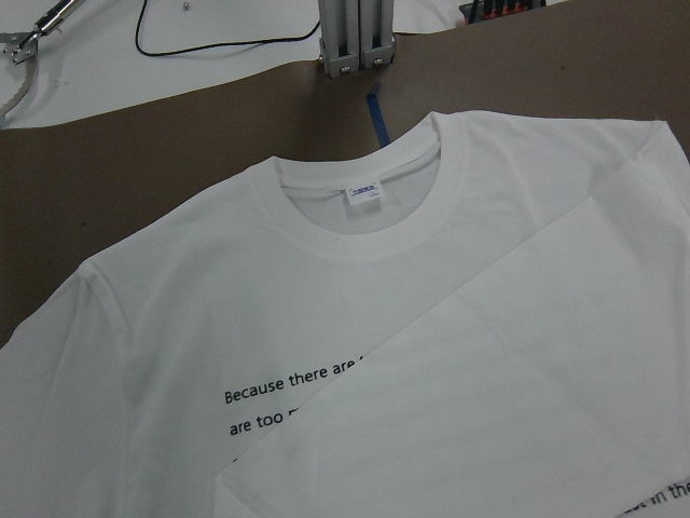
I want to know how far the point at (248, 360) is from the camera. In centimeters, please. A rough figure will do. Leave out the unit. 38
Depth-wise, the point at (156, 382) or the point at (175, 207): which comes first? point at (156, 382)
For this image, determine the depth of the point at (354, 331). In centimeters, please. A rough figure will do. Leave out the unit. 39
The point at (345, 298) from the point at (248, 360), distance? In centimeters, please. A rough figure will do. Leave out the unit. 9
